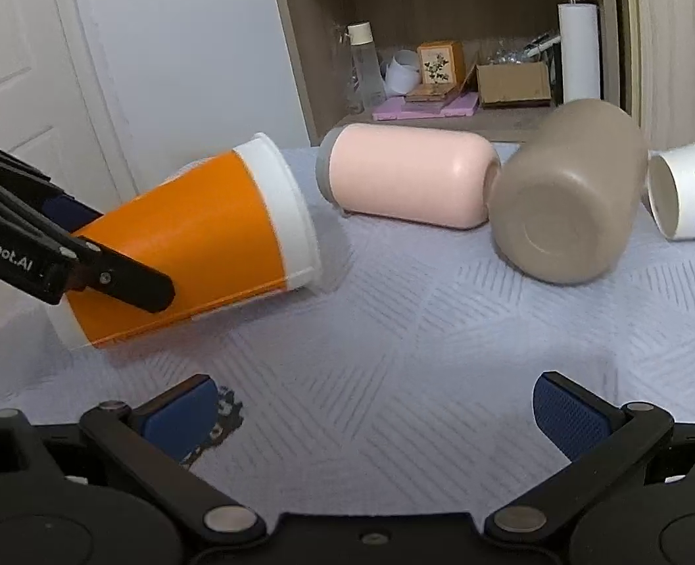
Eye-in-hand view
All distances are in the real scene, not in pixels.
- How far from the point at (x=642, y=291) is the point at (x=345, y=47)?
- Close to 77.1 centimetres.
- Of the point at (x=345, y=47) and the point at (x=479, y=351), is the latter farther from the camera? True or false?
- false
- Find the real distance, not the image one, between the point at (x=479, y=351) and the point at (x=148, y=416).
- Straight line: 15.9 centimetres.
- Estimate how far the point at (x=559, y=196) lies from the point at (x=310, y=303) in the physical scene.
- Close to 14.6 centimetres.
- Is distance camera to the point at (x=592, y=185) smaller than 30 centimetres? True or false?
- true
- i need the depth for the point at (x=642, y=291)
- About 22.3 centimetres.
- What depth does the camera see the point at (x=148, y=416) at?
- 9.9 centimetres, roughly.
